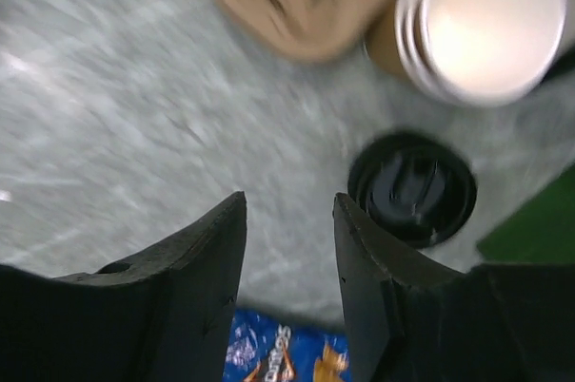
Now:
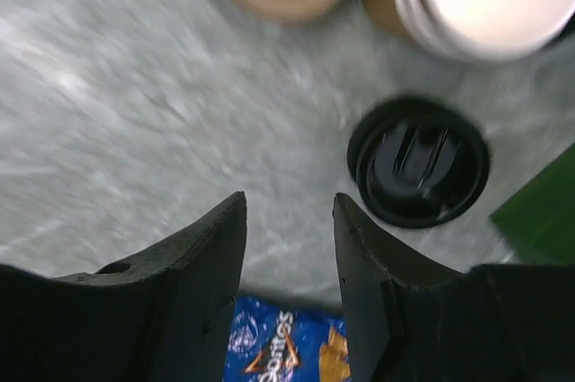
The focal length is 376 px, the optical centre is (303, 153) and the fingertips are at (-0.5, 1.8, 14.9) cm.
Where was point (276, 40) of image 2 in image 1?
[289, 75]
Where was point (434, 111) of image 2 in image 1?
[427, 145]
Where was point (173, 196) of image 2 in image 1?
[186, 212]
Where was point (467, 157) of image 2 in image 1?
[456, 187]
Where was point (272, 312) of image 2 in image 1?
[271, 326]
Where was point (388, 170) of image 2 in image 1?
[385, 196]
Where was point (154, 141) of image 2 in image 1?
[173, 160]
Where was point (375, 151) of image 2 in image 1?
[374, 178]
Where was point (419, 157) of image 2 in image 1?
[413, 185]
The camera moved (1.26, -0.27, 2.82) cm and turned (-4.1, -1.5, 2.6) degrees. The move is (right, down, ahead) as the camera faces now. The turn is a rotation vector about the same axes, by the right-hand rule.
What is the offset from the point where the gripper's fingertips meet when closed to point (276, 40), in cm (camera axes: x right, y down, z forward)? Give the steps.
In image 1: (289, 75)
Lens distortion: small
Corrected for the turn = (289, 75) rotated by (4.1, 1.5, -2.6) degrees = (294, 47)
Disparity in x = 294 - 276 = 18 px
Pixels from centre = 294 - 303 = -9 px
Depth = (focal length · move right - pixels from centre · move ahead) / disparity = (376 · 1.26 - (-9) · 2.82) / 18 = (473.76 - (-25.38)) / 18 = 499.14 / 18 = 27.7 cm
Right of the camera = (x - centre x) · depth / focal length = (276 - 303) · 27.7 / 376 = -2.0 cm
Down from the camera = (y - centre y) · depth / focal length = (40 - 153) · 27.7 / 376 = -8.3 cm
From the fingertips = (right, down, depth) - fingertips = (-2.0, -8.3, 27.7) - (-0.5, 1.8, 14.9) = (-1.5, -10.1, 12.8) cm
Would the fingertips close on that exact spot? no
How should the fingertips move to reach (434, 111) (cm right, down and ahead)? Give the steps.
In image 1: (427, 145)
Lens distortion: small
Corrected for the turn = (427, 145) rotated by (4.1, 1.5, -2.6) degrees = (438, 112)
Disparity in x = 438 - 434 = 4 px, too small to triangulate
Depth by eye ≈ 24.9 cm
Right of the camera = (x - centre x) · depth / focal length = (434 - 303) · 24.9 / 376 = 8.7 cm
Down from the camera = (y - centre y) · depth / focal length = (111 - 153) · 24.9 / 376 = -2.8 cm
From the fingertips = (right, down, depth) - fingertips = (8.7, -2.8, 24.9) - (-0.5, 1.8, 14.9) = (9.2, -4.6, 10.0) cm
Would the fingertips close on that exact spot? no
